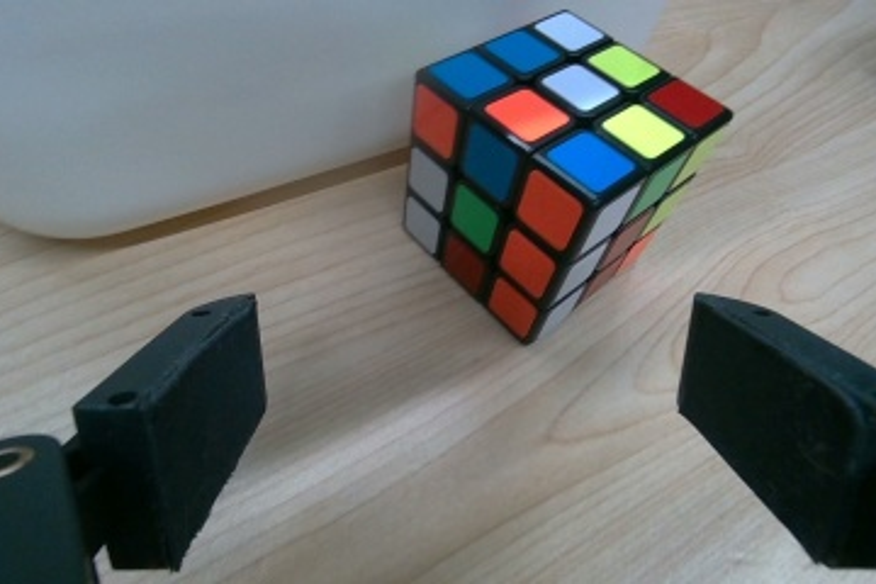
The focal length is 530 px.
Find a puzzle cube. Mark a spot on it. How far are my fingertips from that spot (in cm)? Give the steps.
Where the fingertips would meet: at (469, 322), depth ≈ 11.2 cm
Puzzle cube: at (565, 137), depth ≈ 11.3 cm
Ahead = object depth − fingertip depth = 11.3 − 11.2 = 0.1 cm
Right of the fingertips ≈ 2.1 cm
Down from the fingertips ≈ -4.0 cm
Straight-line distance = √(ahead² + right² + down²) = √(0.1² + 2.1² + (-4.0)²) = 4.5 cm
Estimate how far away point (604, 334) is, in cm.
15.4
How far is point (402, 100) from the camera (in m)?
0.157
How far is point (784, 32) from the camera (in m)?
0.271
